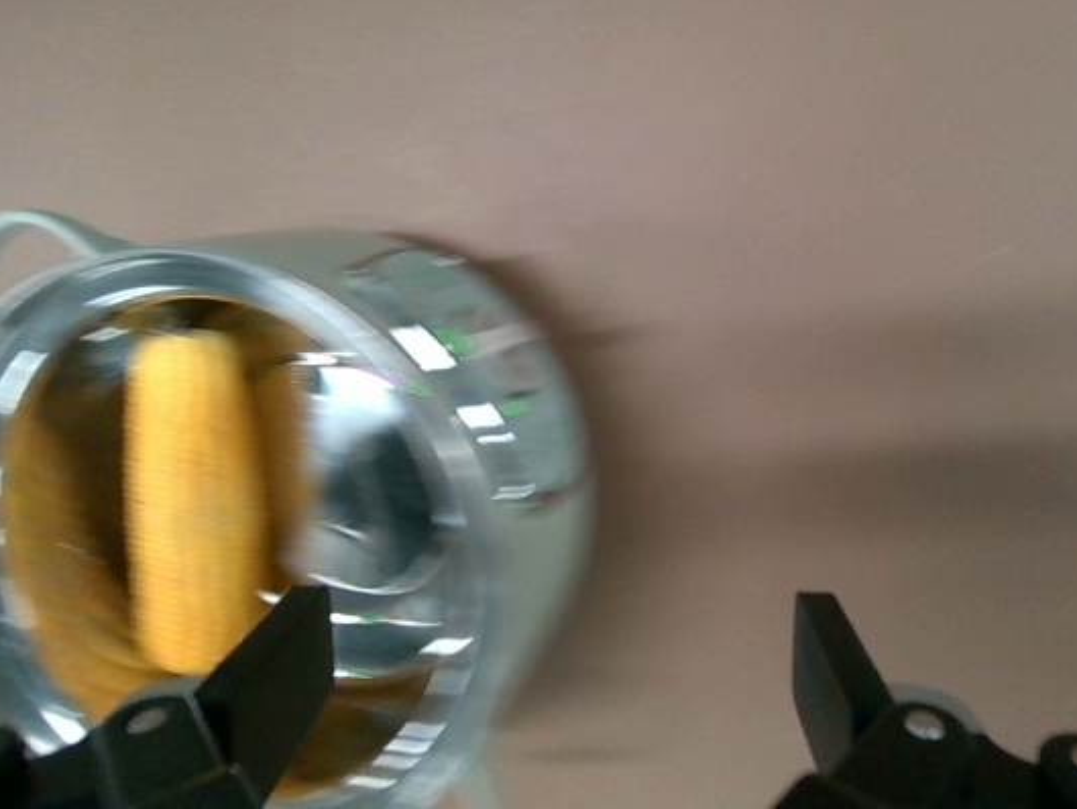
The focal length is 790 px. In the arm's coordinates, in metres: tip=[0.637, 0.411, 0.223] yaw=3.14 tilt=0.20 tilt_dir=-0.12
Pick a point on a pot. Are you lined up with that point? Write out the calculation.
Pot: at (477, 422)
Where the gripper would land: (687, 405)
Gap right in the picture: about -0.067 m
Gap up in the picture: about 0.012 m (measured in the arm's xy plane; from this camera angle, the point appears below the landing spot)
Picture right, in the arm's axes = (cos(yaw), sin(yaw)) = (cos(3.14), sin(3.14)) = (-1.000, 0.002)
Picture up, in the arm's axes = (-sin(yaw), cos(yaw)) = (-0.002, -1.000)
Move = gap right * picture right + gap up * picture up = -0.067 * (-1.000, 0.002) + 0.012 * (-0.002, -1.000) = (0.067, -0.012) m
Goal = tip + move = (0.637, 0.411) + (0.067, -0.012) = (0.704, 0.399) m
Length of the move = sqrt(0.067^2 + (-0.012)^2) = 0.068 m
Lined up (within 0.02 m)? 0.068 >= 0.02, so no
